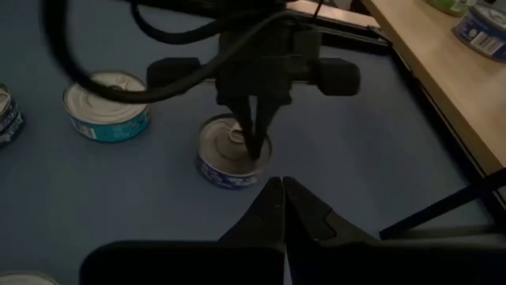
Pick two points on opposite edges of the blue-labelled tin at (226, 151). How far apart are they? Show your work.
Physical size ≈ 7.8 cm
Opposite edges: (199, 135), (260, 173)
Apparent size = √((260 − 199)² + (173 − 135)²) = 72 px
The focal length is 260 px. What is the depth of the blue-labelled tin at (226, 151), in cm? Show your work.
Distance from the camera = focal length × physical size ÷ apparent size = 260 × 7.8 ÷ 72 = 28.2 cm
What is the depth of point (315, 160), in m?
0.343
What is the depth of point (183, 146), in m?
0.304
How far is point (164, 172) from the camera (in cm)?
27.9
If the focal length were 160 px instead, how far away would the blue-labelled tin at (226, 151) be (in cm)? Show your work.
Distance from the camera = focal length × physical size ÷ apparent size = 160 × 7.8 ÷ 72 = 17.3 cm
